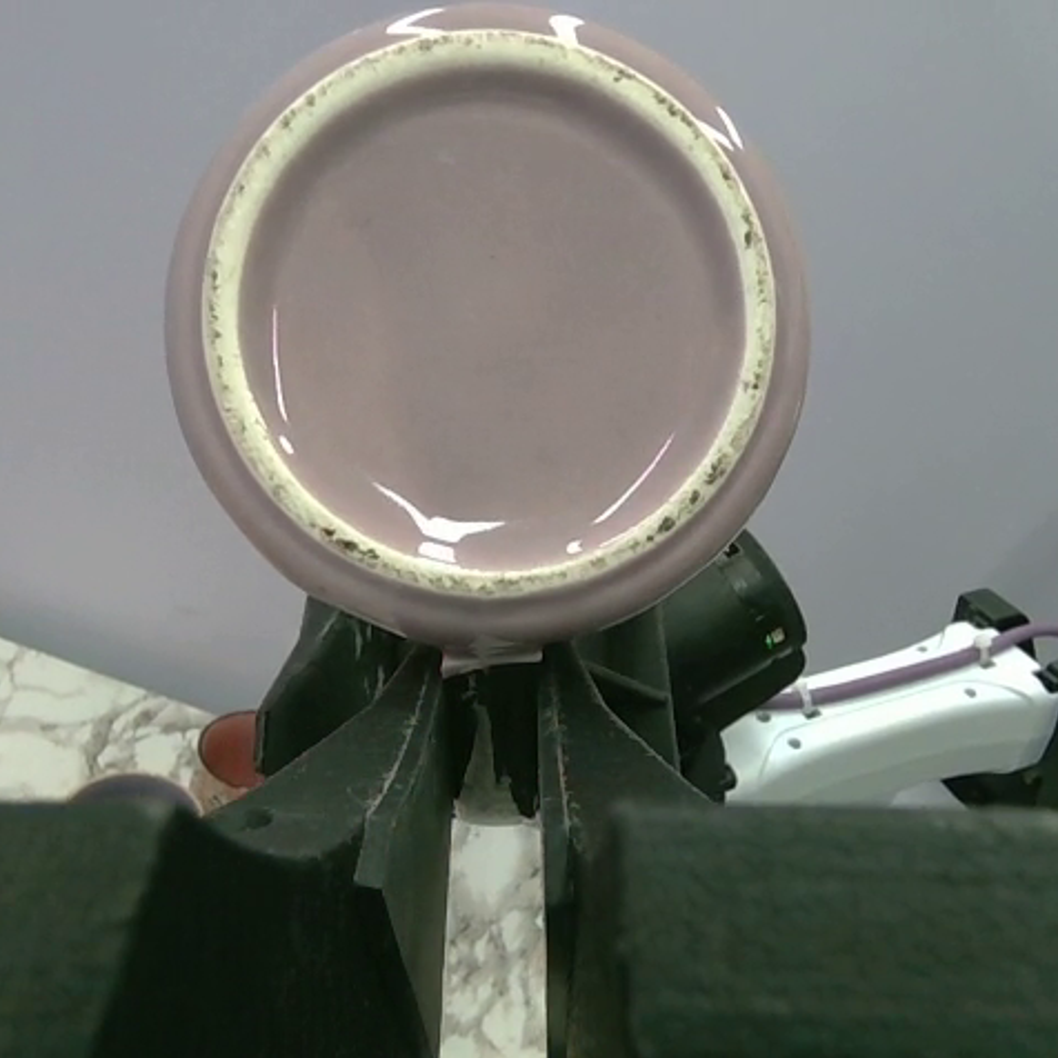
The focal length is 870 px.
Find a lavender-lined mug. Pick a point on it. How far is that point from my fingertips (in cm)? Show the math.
Where the fingertips would meet: pixel (499, 654), depth ≈ 14.9 cm
Lavender-lined mug: pixel (490, 301), depth ≈ 11.5 cm
Ahead = object depth − fingertip depth = 11.5 − 14.9 = -3.4 cm
Right of the fingertips ≈ 0.0 cm
Down from the fingertips ≈ -5.1 cm
Straight-line distance = √(ahead² + right² + down²) = √((-3.4)² + 0.0² + (-5.1)²) = 6.1 cm
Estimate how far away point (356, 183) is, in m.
0.112
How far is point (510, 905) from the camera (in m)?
0.746
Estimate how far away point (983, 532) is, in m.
0.716
